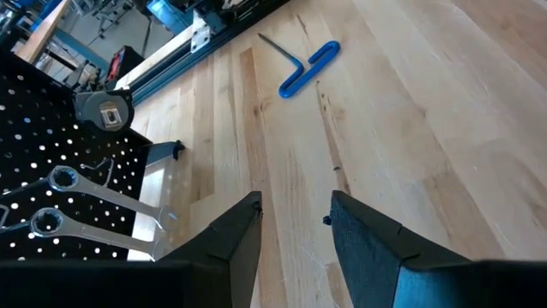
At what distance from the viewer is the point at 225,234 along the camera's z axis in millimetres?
69

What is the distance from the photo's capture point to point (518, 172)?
0.699ft

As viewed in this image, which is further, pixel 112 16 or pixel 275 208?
pixel 112 16

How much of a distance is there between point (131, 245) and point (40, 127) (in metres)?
0.199

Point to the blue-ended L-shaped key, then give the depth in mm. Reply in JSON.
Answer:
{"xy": [300, 65], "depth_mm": 403}

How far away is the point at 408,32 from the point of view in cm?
33.2

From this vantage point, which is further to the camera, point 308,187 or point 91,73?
point 91,73

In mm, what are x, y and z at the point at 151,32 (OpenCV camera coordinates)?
(-1607, -1594, 3666)

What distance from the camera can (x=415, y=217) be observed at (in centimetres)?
23.7

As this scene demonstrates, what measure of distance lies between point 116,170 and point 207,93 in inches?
8.00

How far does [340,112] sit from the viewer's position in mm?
332

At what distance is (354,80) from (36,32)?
13.483 ft

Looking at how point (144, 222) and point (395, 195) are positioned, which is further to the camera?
point (144, 222)

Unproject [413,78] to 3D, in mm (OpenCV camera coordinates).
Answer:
(151, -82, 300)

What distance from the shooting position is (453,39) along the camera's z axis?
29.5cm

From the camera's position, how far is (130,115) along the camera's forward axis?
380 millimetres

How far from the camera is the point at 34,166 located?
32.8 cm

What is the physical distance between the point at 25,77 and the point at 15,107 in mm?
42
